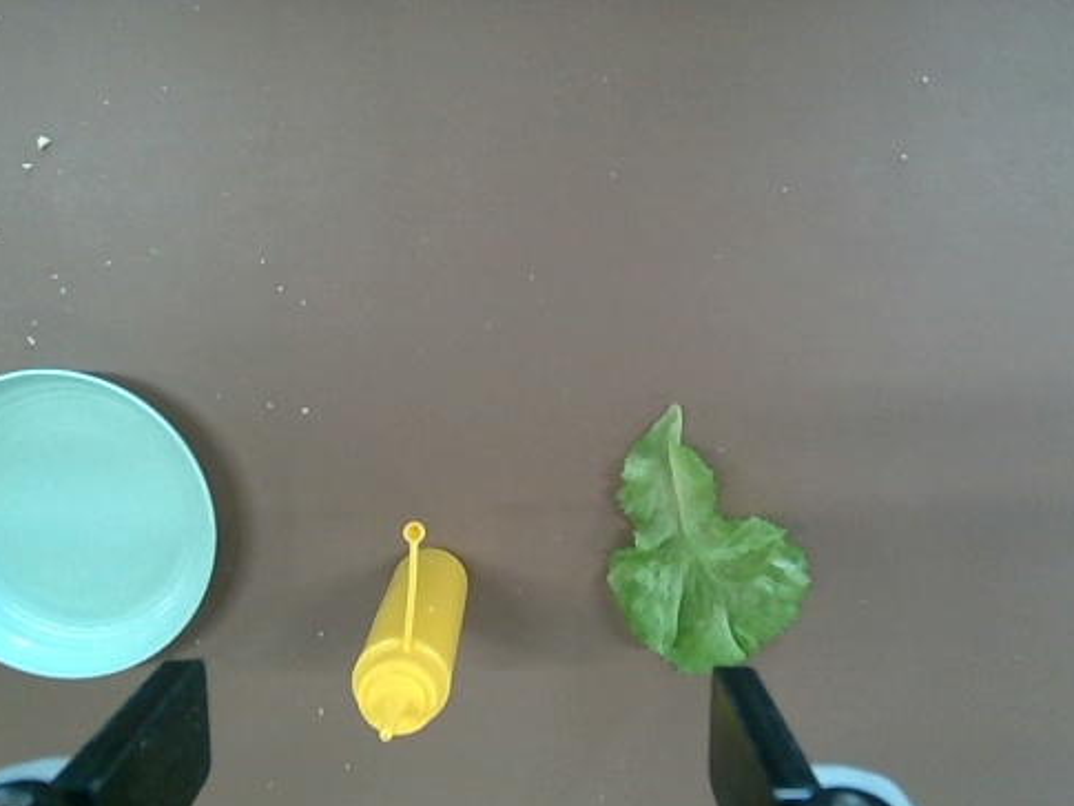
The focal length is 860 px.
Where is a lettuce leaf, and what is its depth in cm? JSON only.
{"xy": [703, 559], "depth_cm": 53.5}
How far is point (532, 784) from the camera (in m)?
0.570
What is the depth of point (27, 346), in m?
0.538
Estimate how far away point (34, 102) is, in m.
0.517
